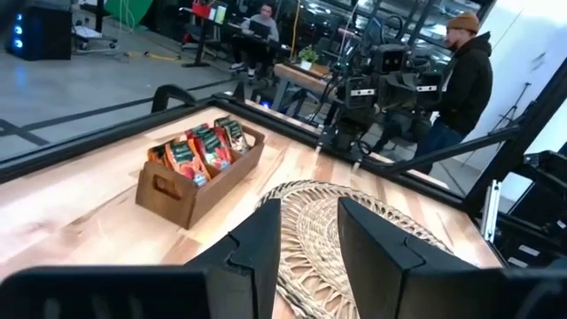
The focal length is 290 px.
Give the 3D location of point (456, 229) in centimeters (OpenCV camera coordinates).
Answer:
(37.8, 14.9, 62.8)

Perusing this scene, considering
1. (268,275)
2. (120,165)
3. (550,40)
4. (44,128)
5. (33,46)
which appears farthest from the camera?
(550,40)

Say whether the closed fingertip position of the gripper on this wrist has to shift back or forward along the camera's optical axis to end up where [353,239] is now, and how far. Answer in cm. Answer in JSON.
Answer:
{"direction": "back", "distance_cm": 2.3}

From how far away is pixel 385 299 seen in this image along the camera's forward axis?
6.7 cm

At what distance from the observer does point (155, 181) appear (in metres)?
0.343

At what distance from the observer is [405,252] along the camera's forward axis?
0.064 m

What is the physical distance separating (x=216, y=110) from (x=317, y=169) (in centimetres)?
32.4

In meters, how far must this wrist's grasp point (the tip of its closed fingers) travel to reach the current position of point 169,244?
0.267

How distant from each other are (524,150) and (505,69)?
4.343 meters

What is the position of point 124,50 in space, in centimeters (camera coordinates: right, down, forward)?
(-230.4, -160.9, 409.1)

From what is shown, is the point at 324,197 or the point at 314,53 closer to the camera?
the point at 324,197

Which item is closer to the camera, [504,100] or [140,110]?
[140,110]

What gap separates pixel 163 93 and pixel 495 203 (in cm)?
83.6

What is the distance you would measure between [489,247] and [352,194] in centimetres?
32.4

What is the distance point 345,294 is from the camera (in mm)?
347

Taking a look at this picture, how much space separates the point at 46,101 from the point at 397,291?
299.8cm

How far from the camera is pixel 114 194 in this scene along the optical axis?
362mm

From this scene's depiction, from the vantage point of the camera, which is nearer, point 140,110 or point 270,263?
point 270,263

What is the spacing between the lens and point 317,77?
6.851ft

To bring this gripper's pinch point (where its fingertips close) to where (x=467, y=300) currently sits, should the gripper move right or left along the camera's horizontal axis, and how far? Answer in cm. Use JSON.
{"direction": "right", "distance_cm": 1.6}

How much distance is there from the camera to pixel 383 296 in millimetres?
69

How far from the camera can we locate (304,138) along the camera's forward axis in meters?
0.766

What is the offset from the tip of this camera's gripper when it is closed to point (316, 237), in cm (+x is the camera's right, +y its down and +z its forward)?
(3.7, 9.2, 31.7)

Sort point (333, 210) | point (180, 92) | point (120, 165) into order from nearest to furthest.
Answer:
point (120, 165) → point (333, 210) → point (180, 92)

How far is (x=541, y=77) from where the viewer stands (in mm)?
3860

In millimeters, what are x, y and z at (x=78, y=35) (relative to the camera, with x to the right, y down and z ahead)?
(-2481, -1517, 3415)

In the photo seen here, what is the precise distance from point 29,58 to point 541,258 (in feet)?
13.142
